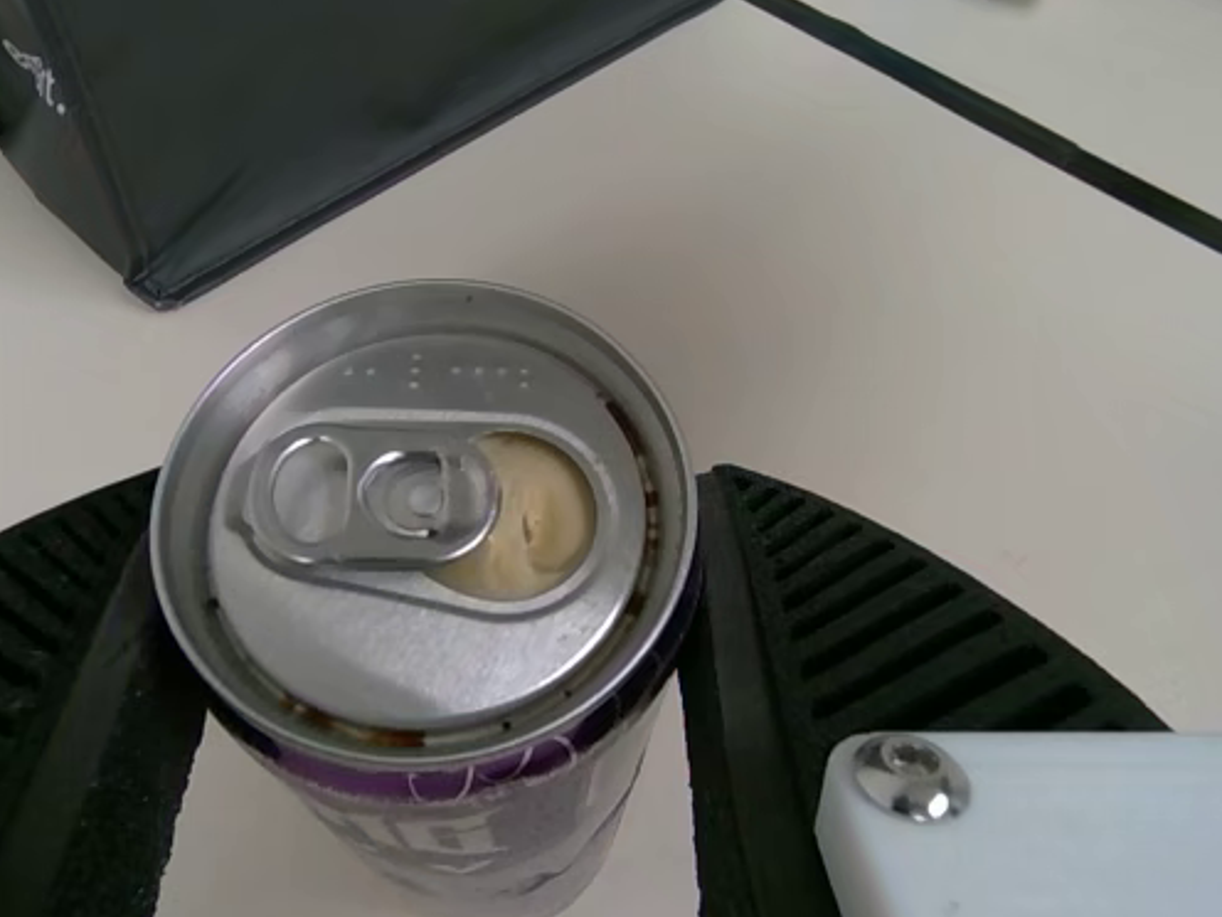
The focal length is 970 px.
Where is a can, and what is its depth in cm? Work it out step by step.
Position in the image: (424, 531)
Endpoints: (269, 770), (647, 378)
Size in pixels = sqrt((647 - 269)^2 + (770 - 378)^2) = 545 px
Actual size: about 5.9 cm
Distance from the camera = focal length * actual size / size in pixels = 970 * 5.9 / 545 = 10.5 cm
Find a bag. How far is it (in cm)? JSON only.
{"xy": [210, 38], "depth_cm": 26.9}
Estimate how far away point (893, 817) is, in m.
0.066
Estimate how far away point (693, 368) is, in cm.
28.8
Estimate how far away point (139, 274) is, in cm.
30.2
